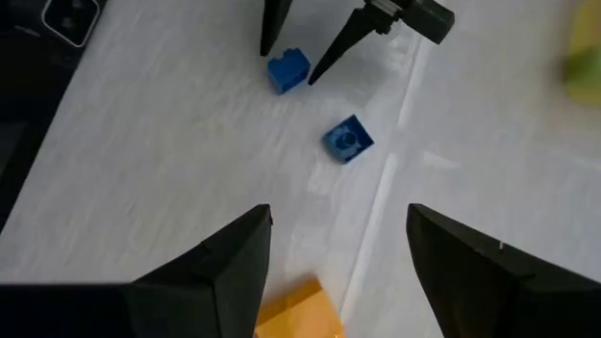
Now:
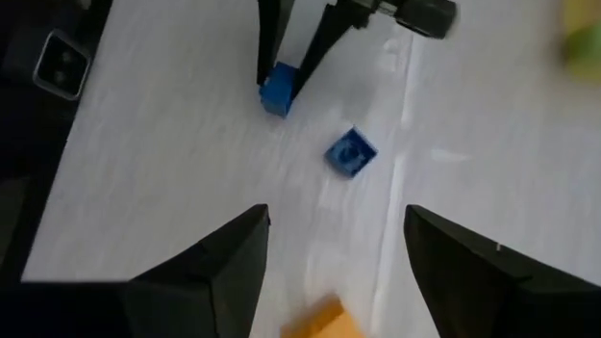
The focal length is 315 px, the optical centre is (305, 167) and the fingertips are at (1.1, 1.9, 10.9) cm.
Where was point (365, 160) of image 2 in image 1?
[361, 148]
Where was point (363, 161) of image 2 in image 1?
[358, 149]
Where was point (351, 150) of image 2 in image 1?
[348, 137]
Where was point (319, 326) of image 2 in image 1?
[295, 301]
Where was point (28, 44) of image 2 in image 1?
out of view
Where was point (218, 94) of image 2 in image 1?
[224, 64]
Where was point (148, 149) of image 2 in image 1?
[148, 109]
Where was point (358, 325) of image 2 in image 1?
[332, 303]
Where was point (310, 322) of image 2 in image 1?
[287, 296]
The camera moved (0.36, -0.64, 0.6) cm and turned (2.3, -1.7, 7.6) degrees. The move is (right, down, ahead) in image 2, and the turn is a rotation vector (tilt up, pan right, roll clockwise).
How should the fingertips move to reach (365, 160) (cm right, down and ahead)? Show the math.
In image 1: (361, 148)
Lens distortion: small
Without the rotation = (361, 148) rotated by (-2.3, 1.7, -7.6) degrees = (368, 153)
Parallax in y = 153 - 160 = -7 px, too small to triangulate
Depth by eye ≈ 27.4 cm
Right of the camera = (x - centre x) * depth / focal length = (365 - 305) * 27.4 / 315 = 5.2 cm
Down from the camera = (y - centre y) * depth / focal length = (160 - 167) * 27.4 / 315 = -0.6 cm
From the fingertips = (right, down, depth) - fingertips = (5.2, -0.6, 27.4) - (1.1, 1.9, 10.9) = (4.1, -2.5, 16.5) cm
Between the fingers? no
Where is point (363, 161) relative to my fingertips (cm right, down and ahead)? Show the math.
In image 1: (358, 149)
Lens distortion: small
Without the rotation = (358, 149) rotated by (-2.3, 1.7, -7.6) degrees = (365, 154)
Parallax in y = 154 - 161 = -7 px, too small to triangulate
Depth by eye ≈ 27.4 cm
Right of the camera = (x - centre x) * depth / focal length = (363 - 305) * 27.4 / 315 = 5.0 cm
Down from the camera = (y - centre y) * depth / focal length = (161 - 167) * 27.4 / 315 = -0.5 cm
From the fingertips = (right, down, depth) - fingertips = (5.0, -0.5, 27.4) - (1.1, 1.9, 10.9) = (3.9, -2.4, 16.5) cm
Between the fingers? no
